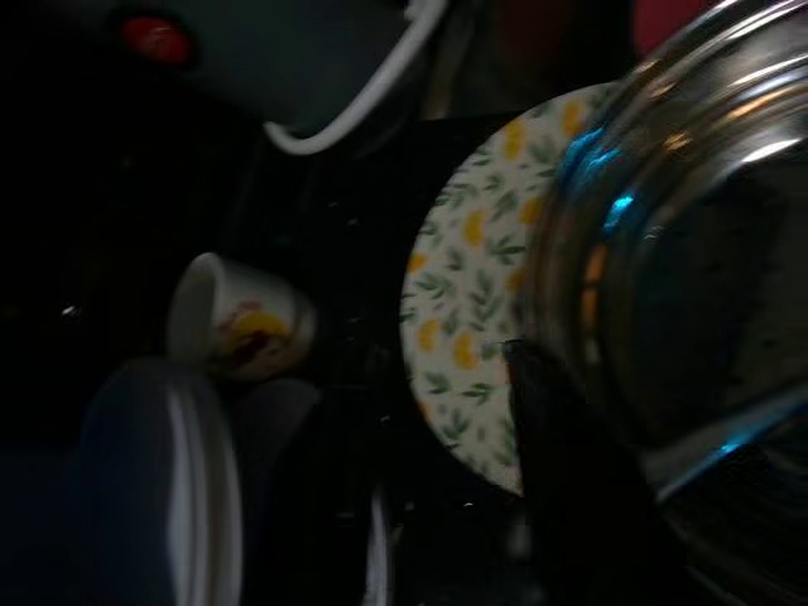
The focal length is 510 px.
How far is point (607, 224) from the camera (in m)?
0.196
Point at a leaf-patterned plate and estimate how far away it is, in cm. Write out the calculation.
Location: (467, 270)
Opposite edges: (448, 447), (522, 115)
Size in the image = sqrt((522 - 448)^2 + (447 - 115)^2) = 340 px
Physical size ≈ 18.4 cm
Distance = focal length * physical size / size in the image = 510 * 18.4 / 340 = 27.6 cm
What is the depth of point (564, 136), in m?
0.262
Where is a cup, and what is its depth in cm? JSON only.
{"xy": [240, 322], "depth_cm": 32.5}
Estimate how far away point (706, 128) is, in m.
0.175
